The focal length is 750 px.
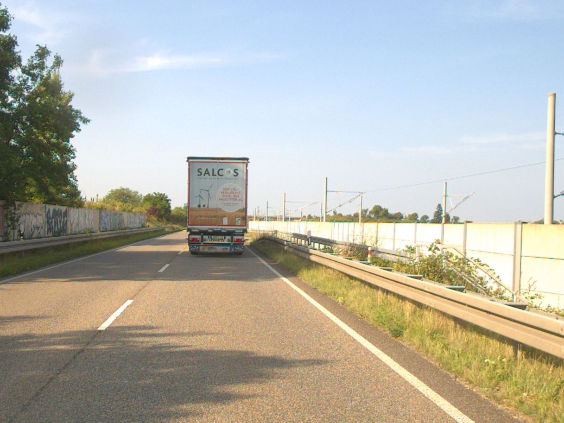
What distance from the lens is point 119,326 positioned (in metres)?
10.4

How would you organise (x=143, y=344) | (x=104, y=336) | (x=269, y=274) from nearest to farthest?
(x=143, y=344)
(x=104, y=336)
(x=269, y=274)

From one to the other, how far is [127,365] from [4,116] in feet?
72.3

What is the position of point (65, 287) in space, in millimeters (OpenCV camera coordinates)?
(-4780, 1598, 16194)

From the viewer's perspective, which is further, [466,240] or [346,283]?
[466,240]

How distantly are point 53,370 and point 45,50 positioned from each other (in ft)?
82.8

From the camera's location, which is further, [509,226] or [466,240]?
[466,240]

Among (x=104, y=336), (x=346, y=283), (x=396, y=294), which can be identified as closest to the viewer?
(x=104, y=336)

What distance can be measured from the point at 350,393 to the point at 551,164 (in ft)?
75.1

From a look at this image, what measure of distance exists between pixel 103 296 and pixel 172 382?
26.3ft

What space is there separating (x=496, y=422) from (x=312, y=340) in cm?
400

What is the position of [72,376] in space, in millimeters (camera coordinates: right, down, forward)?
(-2031, 1531, 7135)

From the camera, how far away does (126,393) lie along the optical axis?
648 centimetres

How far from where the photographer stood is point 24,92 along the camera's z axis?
27110 millimetres

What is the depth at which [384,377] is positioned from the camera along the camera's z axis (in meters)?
7.47

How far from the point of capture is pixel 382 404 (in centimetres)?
639

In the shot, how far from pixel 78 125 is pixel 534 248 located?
59.7 ft

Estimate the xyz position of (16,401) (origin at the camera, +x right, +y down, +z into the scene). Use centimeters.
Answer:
(-219, 150, 604)

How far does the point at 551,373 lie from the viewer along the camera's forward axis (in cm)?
690

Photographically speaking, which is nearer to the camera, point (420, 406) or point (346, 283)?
point (420, 406)

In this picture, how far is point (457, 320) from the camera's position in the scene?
10.1 m

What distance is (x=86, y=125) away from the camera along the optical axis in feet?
99.9

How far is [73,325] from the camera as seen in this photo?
1043cm
